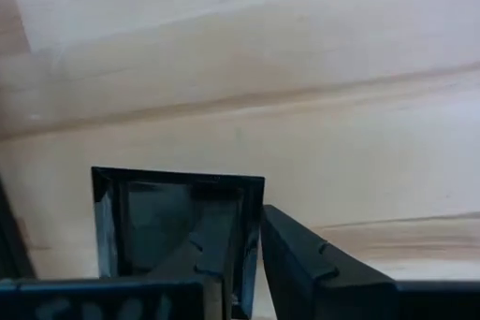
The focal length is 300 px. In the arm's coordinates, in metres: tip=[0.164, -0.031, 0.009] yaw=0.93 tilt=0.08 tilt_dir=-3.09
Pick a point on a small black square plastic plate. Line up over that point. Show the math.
Small black square plastic plate: pixel (149, 202)
Spot straight below the gripper: (249, 212)
Gap right in the picture ≈ -0.039 m
Gap up in the picture ≈ 0.001 m
Picture right, in the arm's axes = (cos(yaw), sin(yaw)) = (cos(0.93), sin(0.93)) = (0.598, 0.802)
Picture up, in the arm's axes = (-sin(yaw), cos(yaw)) = (-0.802, 0.598)
Move = gap right × picture right + gap up × picture up = -0.039 × (0.598, 0.802) + 0.001 × (-0.802, 0.598) = (-0.024, -0.031) m
New position = tip + move = (0.164, -0.031) + (-0.024, -0.031) = (0.140, -0.062) m
Distance to move = √((-0.024)² + (-0.031)²) = 0.039 m
Lined up to begin with (within 0.02 m)? 0.039 ≥ 0.02, so no
